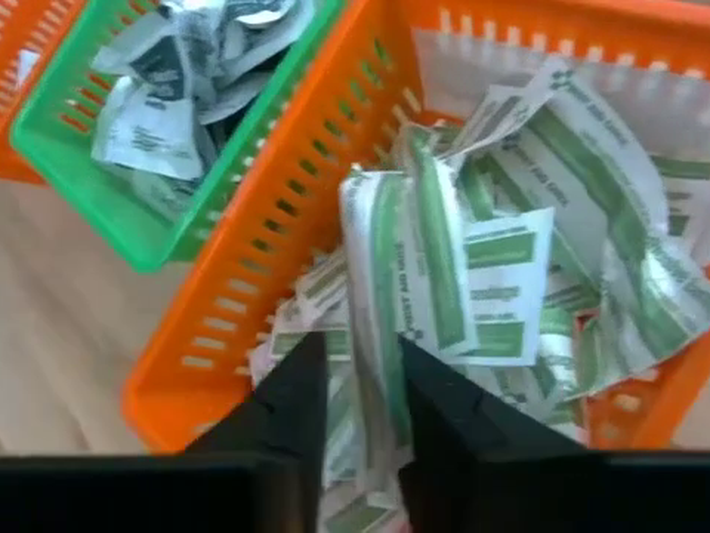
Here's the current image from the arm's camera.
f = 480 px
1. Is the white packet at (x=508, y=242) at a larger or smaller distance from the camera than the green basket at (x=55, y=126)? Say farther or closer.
closer
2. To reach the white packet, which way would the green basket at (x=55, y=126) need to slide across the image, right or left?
right
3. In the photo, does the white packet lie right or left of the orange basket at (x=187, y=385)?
right
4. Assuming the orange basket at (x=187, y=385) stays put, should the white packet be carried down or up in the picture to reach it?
down
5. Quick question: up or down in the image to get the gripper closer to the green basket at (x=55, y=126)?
up
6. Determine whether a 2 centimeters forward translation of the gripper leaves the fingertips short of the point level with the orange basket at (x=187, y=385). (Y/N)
Y
